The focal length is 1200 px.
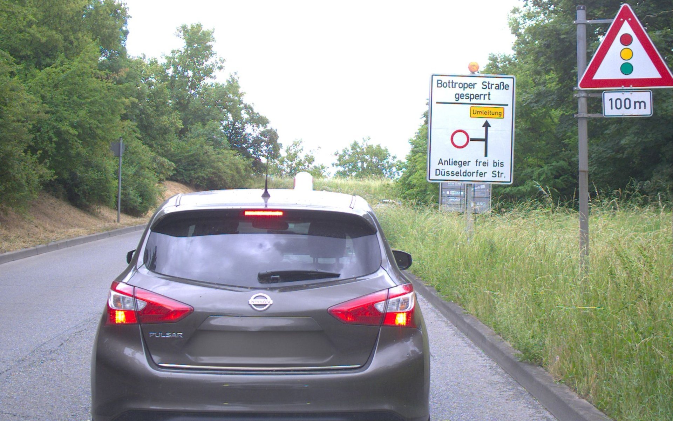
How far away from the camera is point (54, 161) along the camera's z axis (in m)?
31.9

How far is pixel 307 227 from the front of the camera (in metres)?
6.25

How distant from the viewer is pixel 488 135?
874 inches

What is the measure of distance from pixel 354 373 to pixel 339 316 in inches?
11.3

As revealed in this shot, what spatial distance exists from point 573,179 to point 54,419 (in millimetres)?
31484

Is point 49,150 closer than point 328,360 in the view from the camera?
No

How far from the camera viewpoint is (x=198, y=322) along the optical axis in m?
5.83

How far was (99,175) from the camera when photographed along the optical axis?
41551 mm

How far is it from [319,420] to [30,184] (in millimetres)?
26080

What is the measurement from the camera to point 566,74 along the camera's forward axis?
120 ft

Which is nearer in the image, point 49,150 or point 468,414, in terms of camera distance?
point 468,414

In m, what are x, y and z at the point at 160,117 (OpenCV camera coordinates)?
(-8.61, -4.38, 59.60)

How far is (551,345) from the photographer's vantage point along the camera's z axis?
972 cm

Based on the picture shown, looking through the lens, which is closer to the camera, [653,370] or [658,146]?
[653,370]

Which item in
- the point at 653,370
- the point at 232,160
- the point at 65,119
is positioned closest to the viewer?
the point at 653,370

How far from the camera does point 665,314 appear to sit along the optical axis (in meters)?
7.68

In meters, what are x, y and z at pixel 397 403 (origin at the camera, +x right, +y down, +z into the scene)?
(0.31, 0.96, 5.86)

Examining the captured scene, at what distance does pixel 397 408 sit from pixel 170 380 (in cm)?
111

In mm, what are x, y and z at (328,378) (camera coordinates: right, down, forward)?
(-27, 826, 5807)

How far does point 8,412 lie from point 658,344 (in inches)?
171

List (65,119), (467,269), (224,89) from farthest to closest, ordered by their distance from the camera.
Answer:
(224,89)
(65,119)
(467,269)

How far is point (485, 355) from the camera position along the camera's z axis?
11.4 meters

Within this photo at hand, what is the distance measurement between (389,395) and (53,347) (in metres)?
6.27
